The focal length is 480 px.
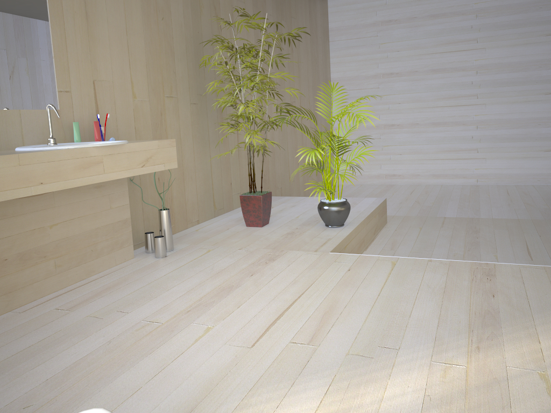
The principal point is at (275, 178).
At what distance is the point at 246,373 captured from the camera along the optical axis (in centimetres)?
163

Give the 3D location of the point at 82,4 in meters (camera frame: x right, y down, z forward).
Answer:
(-1.18, -1.07, 2.92)

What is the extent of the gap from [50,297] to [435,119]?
6.19 m

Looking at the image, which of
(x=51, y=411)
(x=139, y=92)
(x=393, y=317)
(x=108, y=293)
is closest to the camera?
(x=51, y=411)

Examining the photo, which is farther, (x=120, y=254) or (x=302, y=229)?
(x=302, y=229)

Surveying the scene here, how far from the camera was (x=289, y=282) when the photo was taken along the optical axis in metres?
2.51

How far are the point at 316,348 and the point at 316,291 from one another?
587 mm

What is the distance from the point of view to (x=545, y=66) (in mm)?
6624

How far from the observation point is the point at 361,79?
7636 millimetres

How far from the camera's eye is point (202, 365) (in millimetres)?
1693

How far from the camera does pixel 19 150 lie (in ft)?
7.46

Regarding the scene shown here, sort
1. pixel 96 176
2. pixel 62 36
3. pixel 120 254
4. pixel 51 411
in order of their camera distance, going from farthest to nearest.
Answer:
pixel 120 254
pixel 62 36
pixel 96 176
pixel 51 411

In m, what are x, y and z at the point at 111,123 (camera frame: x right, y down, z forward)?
(-1.09, -0.36, 3.14)

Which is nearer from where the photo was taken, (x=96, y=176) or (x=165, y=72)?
(x=96, y=176)

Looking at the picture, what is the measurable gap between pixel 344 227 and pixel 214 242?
3.33 ft

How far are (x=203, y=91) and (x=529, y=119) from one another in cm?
499

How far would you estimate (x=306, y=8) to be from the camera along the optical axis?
6.72 m

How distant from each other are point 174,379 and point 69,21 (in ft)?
7.24

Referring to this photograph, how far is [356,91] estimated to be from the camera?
25.2 feet

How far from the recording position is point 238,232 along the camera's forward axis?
374 centimetres

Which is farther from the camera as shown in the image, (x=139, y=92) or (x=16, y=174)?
(x=139, y=92)

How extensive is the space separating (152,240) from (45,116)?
1.06m

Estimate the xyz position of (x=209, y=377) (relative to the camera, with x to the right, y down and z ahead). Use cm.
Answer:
(-22, 68, 161)
